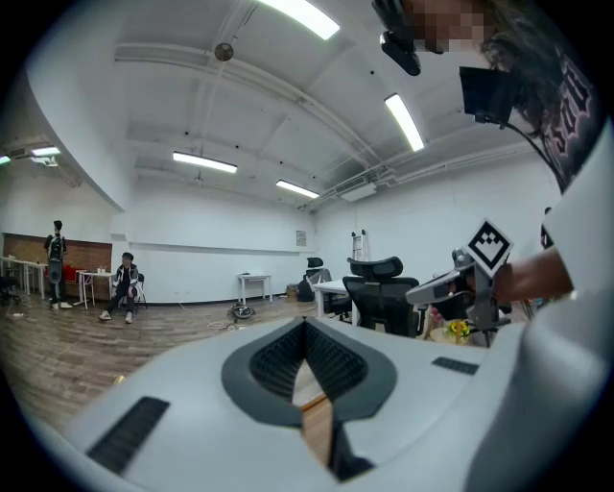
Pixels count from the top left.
**Question:** Need the farther of the surface at (x=214, y=140) and the surface at (x=402, y=203) from the camera.
**Answer:** surface at (x=402, y=203)

**Question:** Depth check: is the surface at (x=306, y=296) in front of the surface at (x=362, y=314) from the camera's point of view? True or false?
**Answer:** False.

**Question:** What is the distance between the camera and the surface at (x=259, y=191), in meters? Just the number.
**Answer:** 4.05

**Question:** Can you measure the surface at (x=306, y=296) to the surface at (x=307, y=172), in meters? Just the number.
**Answer:** 3.34

